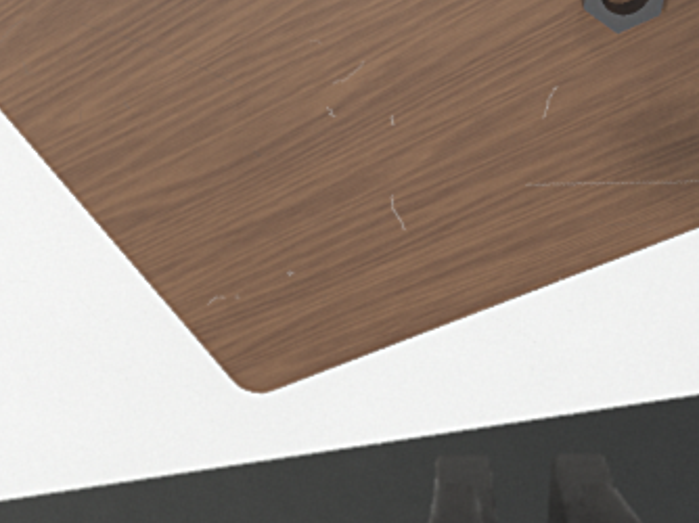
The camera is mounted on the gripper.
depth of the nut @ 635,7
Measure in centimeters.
about 28.5 cm
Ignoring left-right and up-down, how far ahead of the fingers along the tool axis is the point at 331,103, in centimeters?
about 24.5 cm
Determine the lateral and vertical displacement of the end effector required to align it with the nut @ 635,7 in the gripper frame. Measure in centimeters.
5.9 cm to the right, 4.4 cm up
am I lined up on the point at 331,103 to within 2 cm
no
